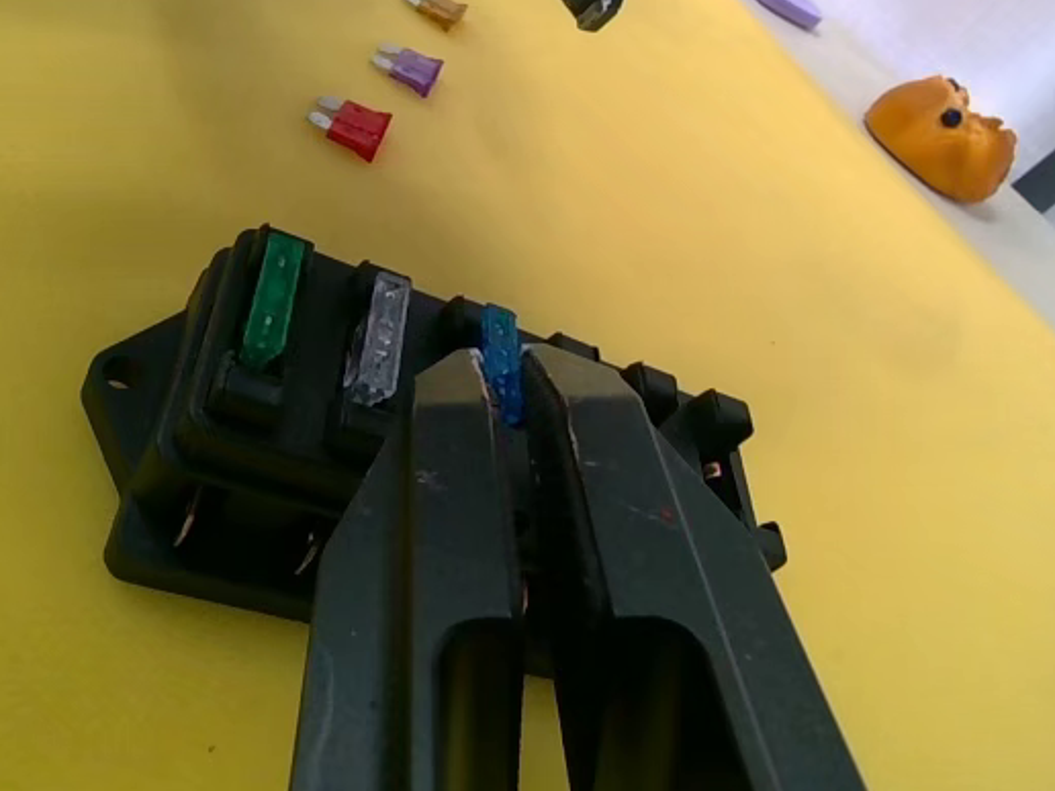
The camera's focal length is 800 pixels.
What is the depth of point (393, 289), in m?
0.126
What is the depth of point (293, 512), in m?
0.115
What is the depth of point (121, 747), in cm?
9.9
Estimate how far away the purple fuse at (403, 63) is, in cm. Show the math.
Physical span ≈ 1.9 cm
Edges: (378, 51), (435, 80)
Span in the image = sqrt((435 - 378)^2 + (80 - 51)^2) = 64 px
Distance = focal length * physical span / span in the image = 800 * 1.9 / 64 = 23.8 cm
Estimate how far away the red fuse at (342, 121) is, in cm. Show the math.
Physical span ≈ 1.9 cm
Edges: (316, 111), (382, 138)
Span in the image = sqrt((382 - 316)^2 + (138 - 111)^2) = 71 px
Distance = focal length * physical span / span in the image = 800 * 1.9 / 71 = 21.4 cm
